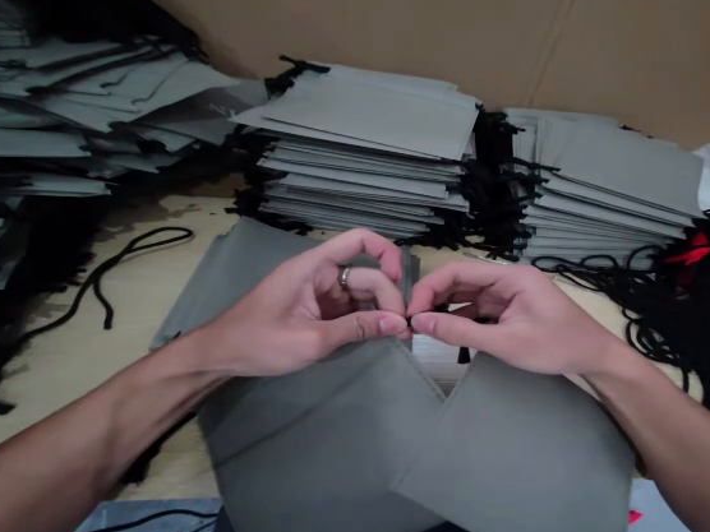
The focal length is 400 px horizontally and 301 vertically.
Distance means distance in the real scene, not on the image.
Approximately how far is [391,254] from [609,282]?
0.308 m

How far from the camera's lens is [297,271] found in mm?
235

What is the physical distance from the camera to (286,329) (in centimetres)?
22.1

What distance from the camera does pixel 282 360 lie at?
218 millimetres

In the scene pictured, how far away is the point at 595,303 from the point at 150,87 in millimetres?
508

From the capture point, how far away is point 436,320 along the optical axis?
22.8cm

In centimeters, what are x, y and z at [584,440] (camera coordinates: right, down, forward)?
(14.9, 15.2, 22.8)

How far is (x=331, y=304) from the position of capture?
0.852 ft

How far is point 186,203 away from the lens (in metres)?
0.514

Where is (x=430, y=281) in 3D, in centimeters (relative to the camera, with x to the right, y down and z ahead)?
(4.7, 1.3, 23.8)

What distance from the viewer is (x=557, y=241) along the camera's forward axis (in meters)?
0.408

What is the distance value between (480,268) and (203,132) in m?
0.354

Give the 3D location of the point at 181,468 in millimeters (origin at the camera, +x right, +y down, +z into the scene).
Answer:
(-116, 185, 287)

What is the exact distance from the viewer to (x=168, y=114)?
1.489 ft

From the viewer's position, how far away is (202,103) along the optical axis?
492 mm

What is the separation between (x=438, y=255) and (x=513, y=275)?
0.226 metres
